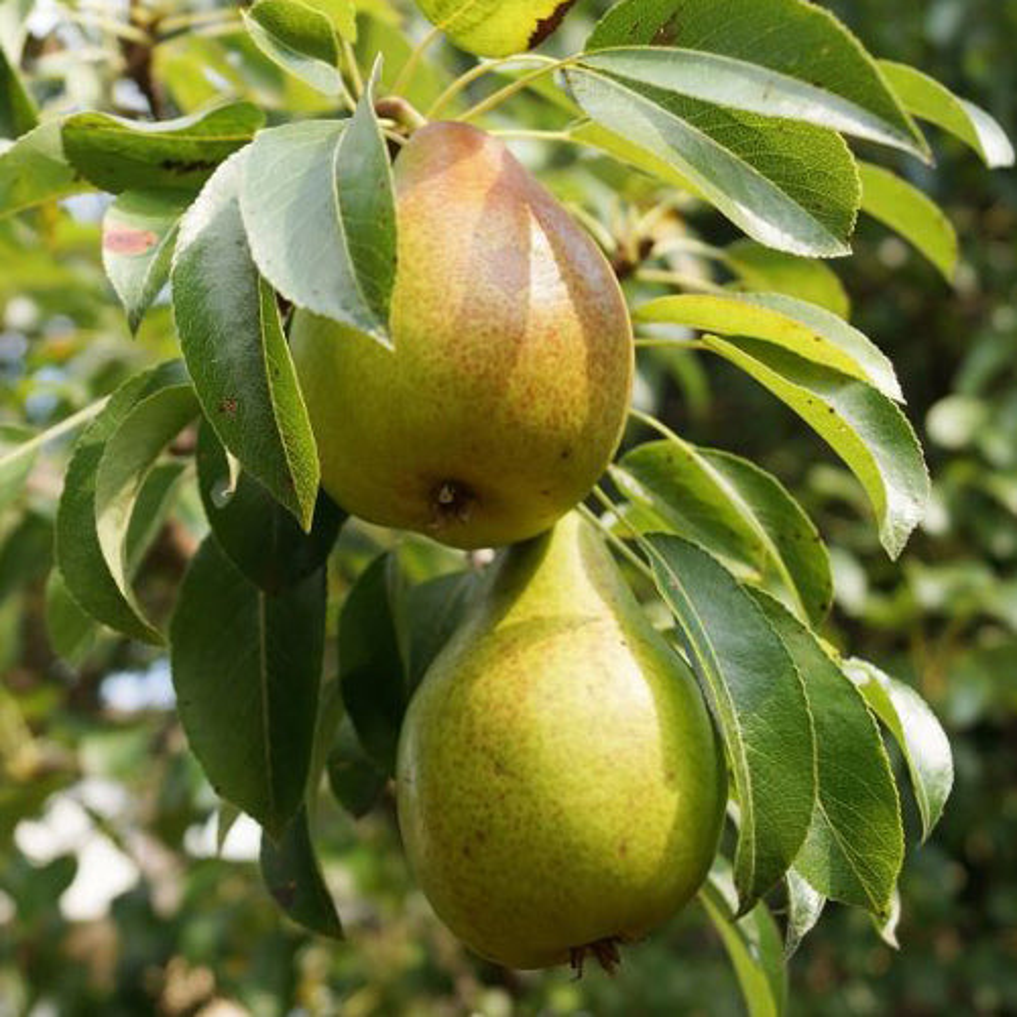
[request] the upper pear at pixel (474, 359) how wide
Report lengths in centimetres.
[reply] Close to 7.2 centimetres.
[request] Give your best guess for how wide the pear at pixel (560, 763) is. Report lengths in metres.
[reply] 0.069 metres wide.
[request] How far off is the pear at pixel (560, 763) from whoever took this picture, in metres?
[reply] Roughly 0.477 metres.
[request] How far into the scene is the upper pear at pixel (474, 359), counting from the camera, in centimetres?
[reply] 46.3 centimetres, roughly.
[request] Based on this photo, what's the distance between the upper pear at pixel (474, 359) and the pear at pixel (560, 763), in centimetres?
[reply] About 8.8 centimetres, straight-line.
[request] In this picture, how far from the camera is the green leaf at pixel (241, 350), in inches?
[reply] Roughly 18.0 inches from the viewpoint.
